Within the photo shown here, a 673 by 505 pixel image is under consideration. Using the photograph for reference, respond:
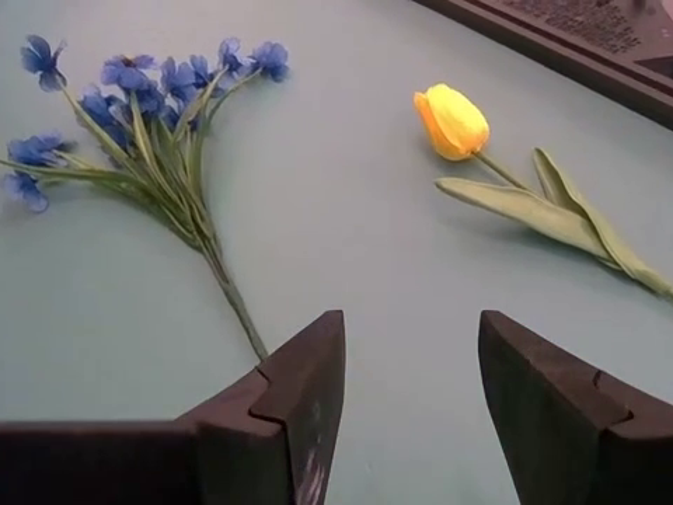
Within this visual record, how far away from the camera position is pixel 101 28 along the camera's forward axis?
440 millimetres

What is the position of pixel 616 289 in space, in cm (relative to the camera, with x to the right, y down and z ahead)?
(13.5, 1.8, 20.8)

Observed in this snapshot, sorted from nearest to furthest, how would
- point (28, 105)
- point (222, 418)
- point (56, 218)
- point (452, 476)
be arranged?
point (222, 418) → point (452, 476) → point (56, 218) → point (28, 105)

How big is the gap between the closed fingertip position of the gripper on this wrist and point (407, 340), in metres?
0.114

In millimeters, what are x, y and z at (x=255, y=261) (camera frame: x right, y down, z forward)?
(-45, 5, 264)

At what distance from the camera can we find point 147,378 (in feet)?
0.775

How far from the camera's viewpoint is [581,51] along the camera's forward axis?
28.6cm

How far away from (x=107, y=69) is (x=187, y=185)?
0.092 metres

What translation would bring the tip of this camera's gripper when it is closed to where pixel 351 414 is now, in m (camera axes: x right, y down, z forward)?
(-0.012, 0.054, 0.097)

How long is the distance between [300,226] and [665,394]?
0.651ft

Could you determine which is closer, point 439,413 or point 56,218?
point 439,413

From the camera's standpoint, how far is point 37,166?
0.329 meters

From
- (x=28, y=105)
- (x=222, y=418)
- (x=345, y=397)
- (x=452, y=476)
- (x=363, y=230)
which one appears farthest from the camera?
(x=28, y=105)

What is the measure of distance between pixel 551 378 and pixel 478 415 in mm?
135

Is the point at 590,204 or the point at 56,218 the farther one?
the point at 56,218

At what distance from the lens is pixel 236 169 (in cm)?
30.8

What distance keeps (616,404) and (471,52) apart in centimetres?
32.1

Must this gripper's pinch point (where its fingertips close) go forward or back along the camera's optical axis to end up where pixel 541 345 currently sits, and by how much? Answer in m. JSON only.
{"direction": "back", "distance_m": 0.026}

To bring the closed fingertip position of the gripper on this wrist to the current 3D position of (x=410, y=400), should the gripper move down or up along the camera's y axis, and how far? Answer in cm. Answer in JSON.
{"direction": "down", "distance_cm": 4.8}

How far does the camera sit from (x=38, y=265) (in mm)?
293

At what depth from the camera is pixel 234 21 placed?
1.338 ft

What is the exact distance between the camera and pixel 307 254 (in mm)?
259

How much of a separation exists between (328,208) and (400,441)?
13.8 centimetres

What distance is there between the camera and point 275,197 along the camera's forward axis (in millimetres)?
288

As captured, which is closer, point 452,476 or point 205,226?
point 452,476

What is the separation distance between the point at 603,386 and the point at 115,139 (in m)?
0.335

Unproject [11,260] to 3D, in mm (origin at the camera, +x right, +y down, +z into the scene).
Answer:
(-204, 5, 300)
